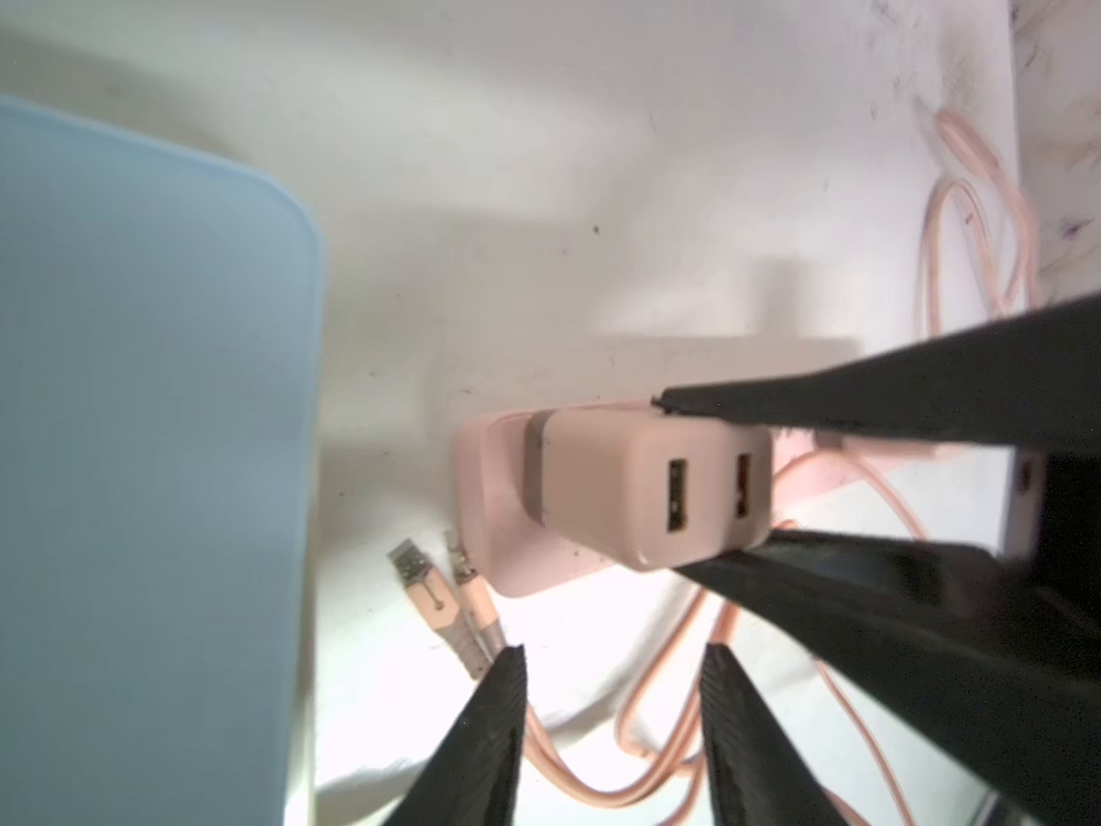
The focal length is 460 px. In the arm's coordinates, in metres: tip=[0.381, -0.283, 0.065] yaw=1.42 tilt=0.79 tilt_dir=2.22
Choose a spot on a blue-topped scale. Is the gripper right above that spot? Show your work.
Blue-topped scale: at (125, 429)
Spot straight below the gripper: (508, 595)
Offset right in the picture ~ -0.077 m
Offset up in the picture ~ 0.045 m
Picture right, in the arm's axes = (cos(yaw), sin(yaw)) = (cos(1.42), sin(1.42)) = (0.150, 0.989)
Picture up, in the arm's axes = (-sin(yaw), cos(yaw)) = (-0.989, 0.150)
Move = offset right * picture right + offset up * picture up = -0.077 * (0.150, 0.989) + 0.045 * (-0.989, 0.150) = (-0.056, -0.069) m
Goal = tip + move = (0.381, -0.283) + (-0.056, -0.069) = (0.325, -0.352) m
Distance to move = sqrt((-0.056)**2 + (-0.069)**2) = 0.089 m
Lined up (within 0.02 m)? 0.089 >= 0.02, so no
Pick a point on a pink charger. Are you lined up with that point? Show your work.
Pink charger: at (641, 493)
Spot straight below the gripper: (508, 595)
Offset right in the picture ~ -0.007 m, after correcting for the viewing angle (in raw pixels, the point is right of the landing spot)
Offset up in the picture ~ 0.035 m
Picture right, in the arm's axes = (cos(yaw), sin(yaw)) = (cos(1.42), sin(1.42)) = (0.150, 0.989)
Picture up, in the arm's axes = (-sin(yaw), cos(yaw)) = (-0.989, 0.150)
Move = offset right * picture right + offset up * picture up = -0.007 * (0.150, 0.989) + 0.035 * (-0.989, 0.150) = (-0.036, -0.002) m
Goal = tip + move = (0.381, -0.283) + (-0.036, -0.002) = (0.345, -0.285) m
Distance to move = sqrt((-0.036)**2 + (-0.002)**2) = 0.036 m
Lined up (within 0.02 m)? 0.036 >= 0.02, so no
